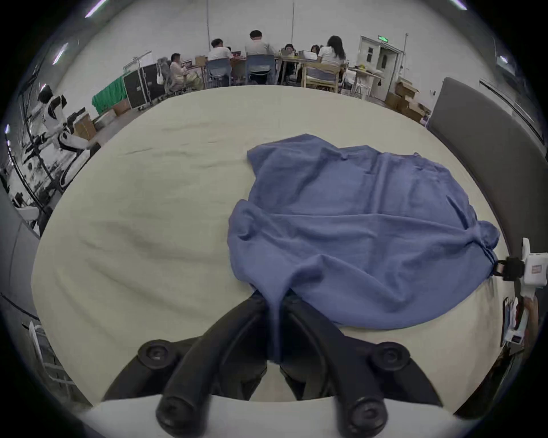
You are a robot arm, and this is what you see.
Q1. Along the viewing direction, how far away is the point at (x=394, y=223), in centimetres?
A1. 19.0 centimetres

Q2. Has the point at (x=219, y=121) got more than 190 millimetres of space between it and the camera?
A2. Yes

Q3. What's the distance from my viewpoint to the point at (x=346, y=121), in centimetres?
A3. 45.0 centimetres

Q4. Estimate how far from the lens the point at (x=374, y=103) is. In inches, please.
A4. 131.8 inches

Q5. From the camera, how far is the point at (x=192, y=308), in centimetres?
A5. 14.3 centimetres

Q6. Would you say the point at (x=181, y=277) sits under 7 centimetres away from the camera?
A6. No

